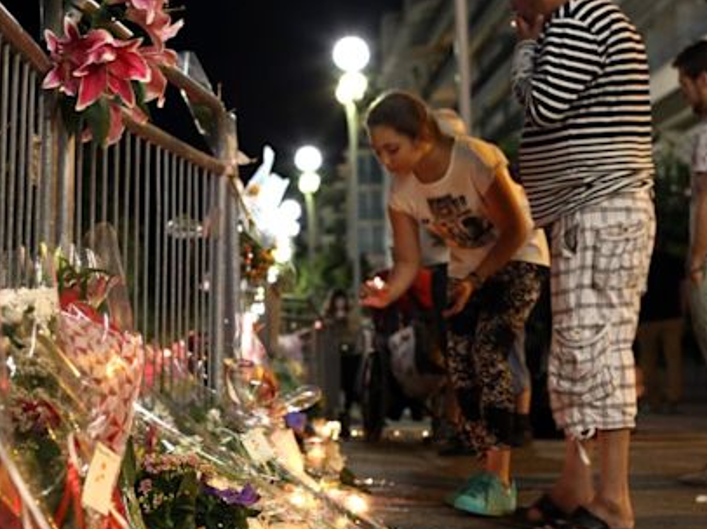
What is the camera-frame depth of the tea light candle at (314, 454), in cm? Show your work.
Edge pixels: (313, 436), (316, 471)
Actual size across the view ≈ 16.1 cm
Size in pixels = √((316 - 313)² + (471 - 436)²) = 35 px
Focal length ≈ 1570 px
Distance = focal length × actual size / size in pixels = 1570 × 16.1 / 35 = 722.2 cm
